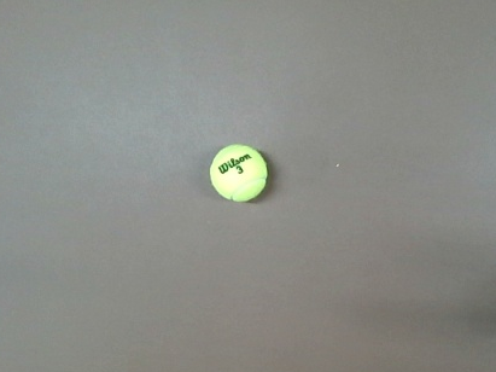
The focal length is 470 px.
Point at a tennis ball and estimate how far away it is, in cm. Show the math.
Location: (238, 170)
Edges: (210, 173), (267, 173)
Size in the image = 267 - 210 = 57 px
Physical size ≈ 6.7 cm
Distance = focal length * physical size / size in the image = 470 * 6.7 / 57 = 55.2 cm
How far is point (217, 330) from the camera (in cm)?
64.1
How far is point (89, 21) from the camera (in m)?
0.584
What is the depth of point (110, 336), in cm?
64.9
